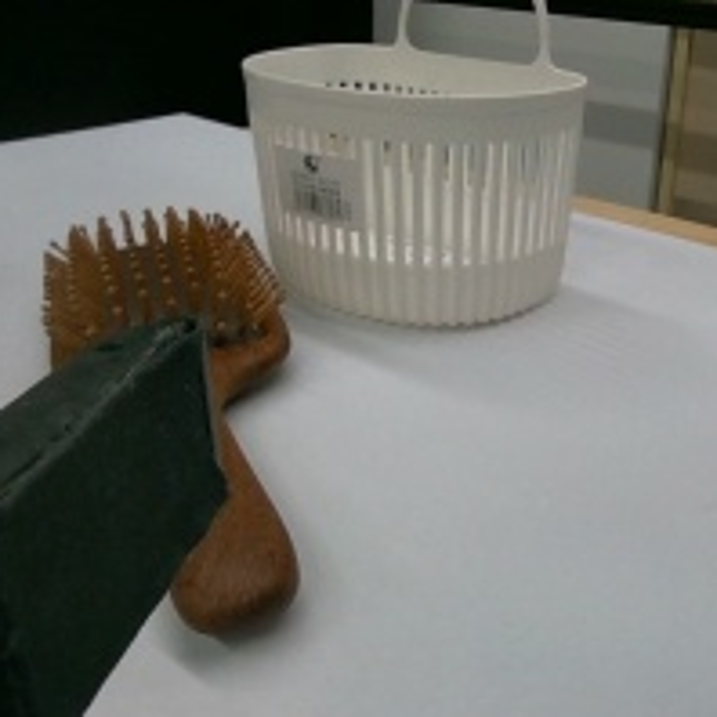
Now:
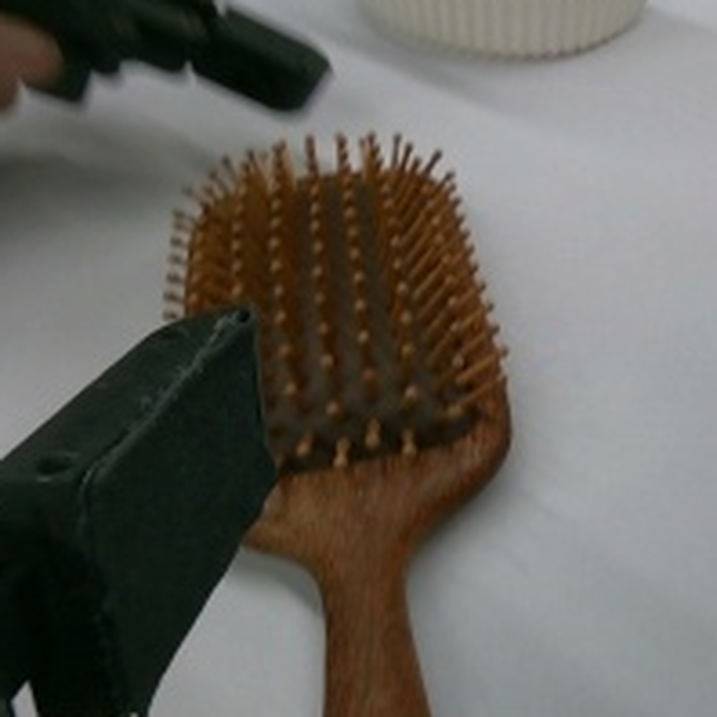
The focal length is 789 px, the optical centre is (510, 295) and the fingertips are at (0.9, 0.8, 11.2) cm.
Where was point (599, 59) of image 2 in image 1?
[512, 329]
